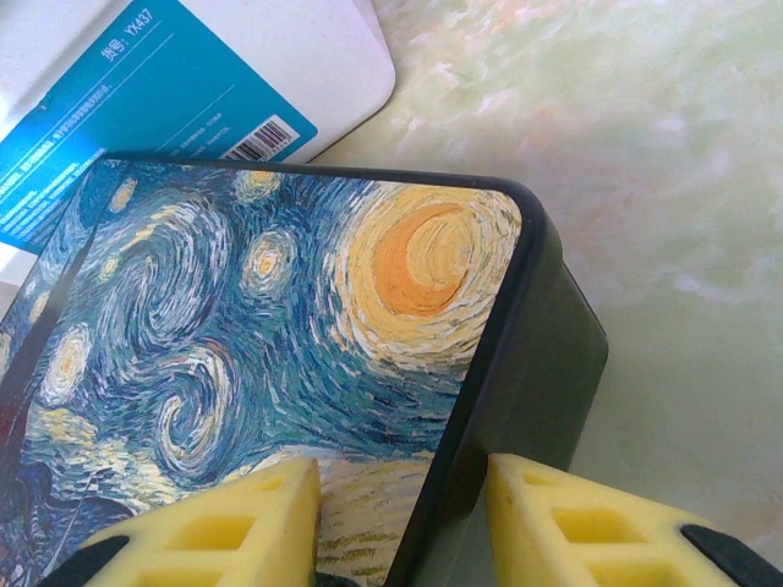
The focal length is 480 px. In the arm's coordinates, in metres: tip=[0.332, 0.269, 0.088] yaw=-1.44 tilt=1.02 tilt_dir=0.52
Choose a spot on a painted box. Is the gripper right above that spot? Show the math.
Painted box: at (215, 321)
Where the gripper would land: (403, 480)
Offset right in the image: about -0.057 m
Offset up in the image: about 0.046 m
Image right, in the arm's axes = (cos(yaw), sin(yaw)) = (cos(-1.44), sin(-1.44)) = (0.130, -0.991)
Image up, in the arm's axes = (-sin(yaw), cos(yaw)) = (0.991, 0.130)
Move = offset right * image right + offset up * image up = -0.057 * (0.130, -0.991) + 0.046 * (0.991, 0.130) = (0.038, 0.062) m
Goal = tip + move = (0.332, 0.269) + (0.038, 0.062) = (0.370, 0.331) m
Length of the move = sqrt(0.038^2 + 0.062^2) = 0.073 m
Lined up (within 0.02 m)? 0.073 >= 0.02, so no
